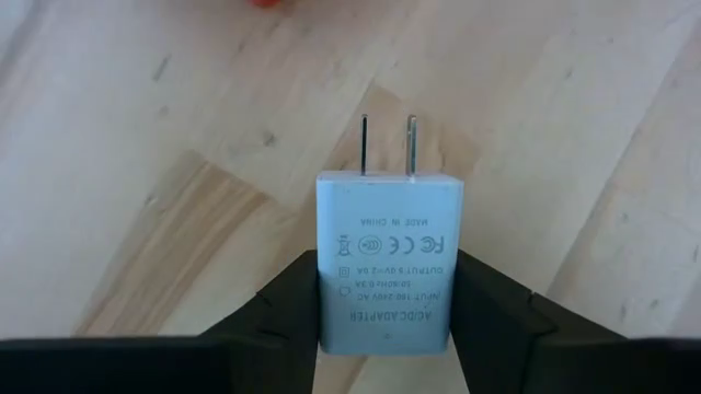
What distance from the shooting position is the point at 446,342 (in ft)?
0.300

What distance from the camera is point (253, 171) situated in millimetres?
113

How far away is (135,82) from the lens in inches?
4.32

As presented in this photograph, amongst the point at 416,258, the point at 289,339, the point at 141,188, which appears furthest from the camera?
the point at 141,188

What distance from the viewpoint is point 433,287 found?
8.7 cm

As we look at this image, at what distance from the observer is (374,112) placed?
116 millimetres

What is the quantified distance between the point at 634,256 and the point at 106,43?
0.625 feet

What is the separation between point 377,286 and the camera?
3.40 inches

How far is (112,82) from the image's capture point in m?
0.109

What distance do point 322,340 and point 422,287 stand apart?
2.9 centimetres

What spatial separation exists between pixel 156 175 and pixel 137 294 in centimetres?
3.8

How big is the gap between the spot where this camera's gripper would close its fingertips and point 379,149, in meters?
0.036

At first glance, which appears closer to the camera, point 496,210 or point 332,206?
point 332,206

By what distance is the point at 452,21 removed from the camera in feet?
0.386

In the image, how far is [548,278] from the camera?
122 mm

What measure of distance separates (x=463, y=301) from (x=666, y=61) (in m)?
0.118

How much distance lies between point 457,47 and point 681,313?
0.410 ft

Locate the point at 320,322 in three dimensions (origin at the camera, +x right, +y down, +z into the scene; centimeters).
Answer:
(-0.9, 3.2, 9.2)

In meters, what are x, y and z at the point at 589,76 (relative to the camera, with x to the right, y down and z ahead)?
(0.082, -0.043, 0.122)

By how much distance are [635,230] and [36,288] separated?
200 mm

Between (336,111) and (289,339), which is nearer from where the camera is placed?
(289,339)

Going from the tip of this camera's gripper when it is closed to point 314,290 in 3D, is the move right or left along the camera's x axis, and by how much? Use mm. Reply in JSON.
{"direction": "left", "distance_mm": 19}

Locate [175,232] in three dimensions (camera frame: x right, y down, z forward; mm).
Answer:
(-56, 10, 112)

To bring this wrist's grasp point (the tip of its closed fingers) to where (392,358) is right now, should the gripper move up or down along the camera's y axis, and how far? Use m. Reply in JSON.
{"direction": "down", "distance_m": 0.034}

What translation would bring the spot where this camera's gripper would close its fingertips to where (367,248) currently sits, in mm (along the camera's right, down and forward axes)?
(-7, -7, -25)

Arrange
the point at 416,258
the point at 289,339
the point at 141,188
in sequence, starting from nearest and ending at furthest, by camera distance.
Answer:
the point at 289,339 → the point at 416,258 → the point at 141,188

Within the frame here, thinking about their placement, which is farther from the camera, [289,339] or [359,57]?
[359,57]
